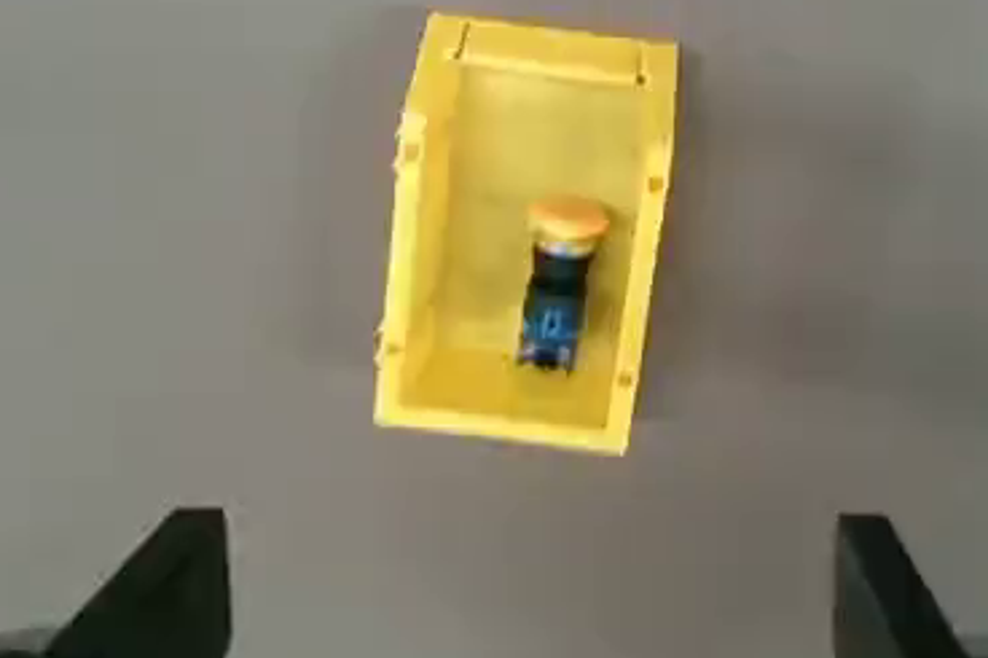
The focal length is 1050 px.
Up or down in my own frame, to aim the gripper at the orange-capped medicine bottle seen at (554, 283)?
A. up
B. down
B
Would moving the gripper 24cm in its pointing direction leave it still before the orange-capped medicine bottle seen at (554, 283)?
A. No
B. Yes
B
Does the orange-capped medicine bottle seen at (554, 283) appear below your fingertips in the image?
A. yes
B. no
B
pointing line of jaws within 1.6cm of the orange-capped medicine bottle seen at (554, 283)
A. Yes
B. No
B
